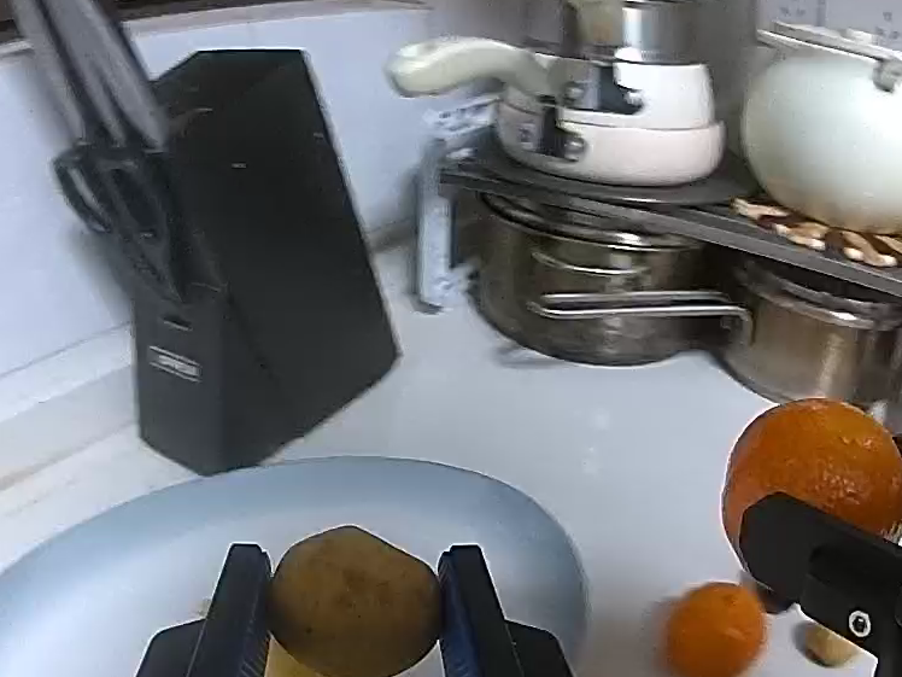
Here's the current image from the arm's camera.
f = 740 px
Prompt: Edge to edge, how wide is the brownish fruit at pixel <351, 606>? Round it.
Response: Approx. 0.03 m

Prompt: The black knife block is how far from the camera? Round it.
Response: Approx. 0.42 m

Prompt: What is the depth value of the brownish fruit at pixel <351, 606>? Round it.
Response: Approx. 0.11 m

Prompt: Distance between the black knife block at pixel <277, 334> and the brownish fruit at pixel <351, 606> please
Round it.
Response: Approx. 0.32 m

